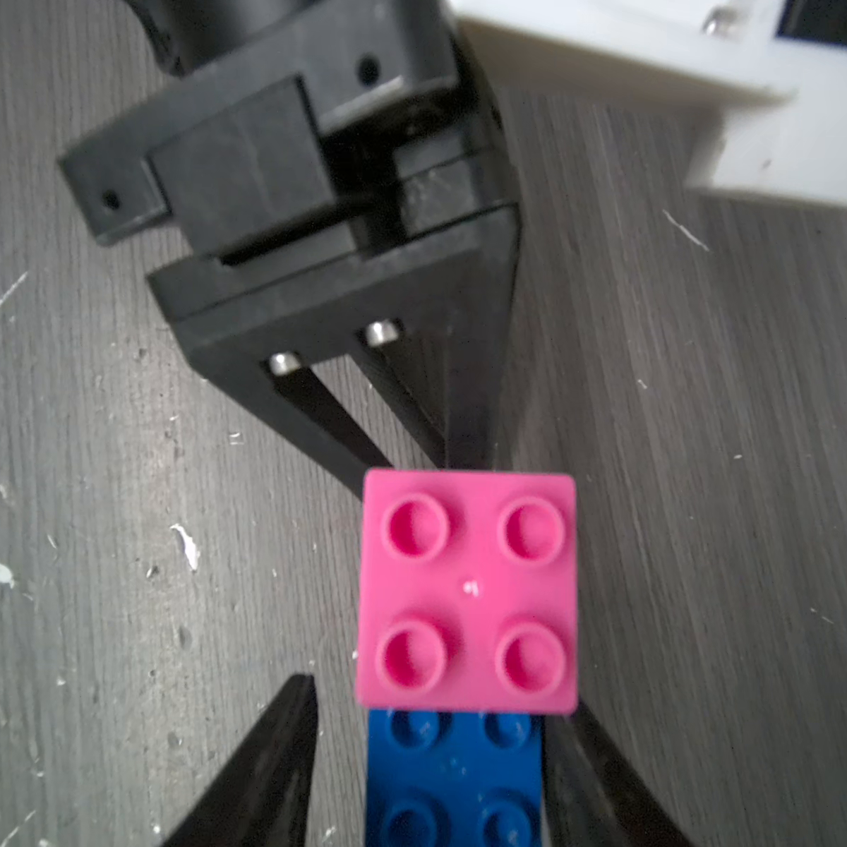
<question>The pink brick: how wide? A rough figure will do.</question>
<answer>0.03 metres</answer>
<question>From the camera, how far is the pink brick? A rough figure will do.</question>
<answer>0.07 metres</answer>
